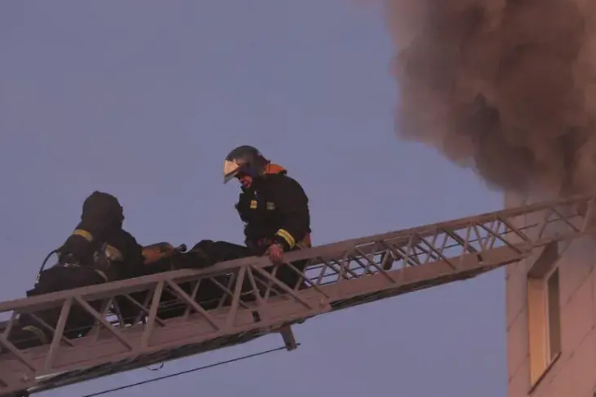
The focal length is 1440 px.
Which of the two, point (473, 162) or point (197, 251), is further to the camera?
point (473, 162)

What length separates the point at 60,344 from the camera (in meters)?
10.4

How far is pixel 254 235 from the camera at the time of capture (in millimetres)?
12380

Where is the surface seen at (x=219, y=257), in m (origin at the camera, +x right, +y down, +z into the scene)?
(-0.62, 0.47, 11.51)

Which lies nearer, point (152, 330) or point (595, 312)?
point (152, 330)

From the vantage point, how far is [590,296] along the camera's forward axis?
1438 cm

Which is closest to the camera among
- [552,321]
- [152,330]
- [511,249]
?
[152,330]

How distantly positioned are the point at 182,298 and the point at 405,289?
2484 mm

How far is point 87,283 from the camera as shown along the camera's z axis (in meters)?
10.8

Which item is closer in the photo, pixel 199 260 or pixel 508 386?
pixel 199 260

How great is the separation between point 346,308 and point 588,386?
311 centimetres

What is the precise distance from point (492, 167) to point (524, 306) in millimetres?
1890

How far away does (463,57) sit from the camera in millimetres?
15044

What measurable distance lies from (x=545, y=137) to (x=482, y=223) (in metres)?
1.71

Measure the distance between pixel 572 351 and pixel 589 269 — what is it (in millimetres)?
852

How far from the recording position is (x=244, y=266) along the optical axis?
11.3m

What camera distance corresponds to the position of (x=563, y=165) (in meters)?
14.5

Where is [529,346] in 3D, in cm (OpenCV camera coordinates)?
(256, 164, 1586)

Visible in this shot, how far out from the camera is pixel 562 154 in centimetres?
1455

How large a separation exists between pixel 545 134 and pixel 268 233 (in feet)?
12.0

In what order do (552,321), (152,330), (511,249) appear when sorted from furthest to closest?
(552,321) > (511,249) > (152,330)

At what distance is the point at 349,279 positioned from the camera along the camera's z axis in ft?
40.1

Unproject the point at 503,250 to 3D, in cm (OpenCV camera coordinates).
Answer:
(189, 48, 1320)
